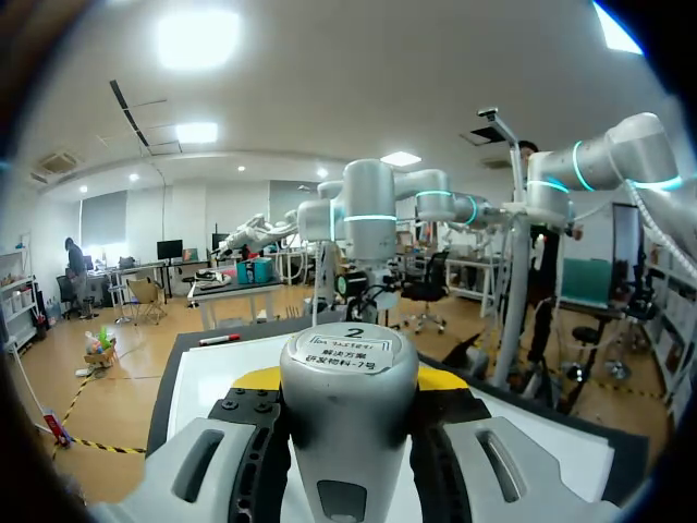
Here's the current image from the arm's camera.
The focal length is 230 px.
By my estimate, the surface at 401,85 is 1.77m from the camera.
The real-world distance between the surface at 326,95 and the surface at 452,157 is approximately 2.76m.
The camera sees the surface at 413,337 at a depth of 2.35m.
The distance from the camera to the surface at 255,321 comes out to 2.50m.
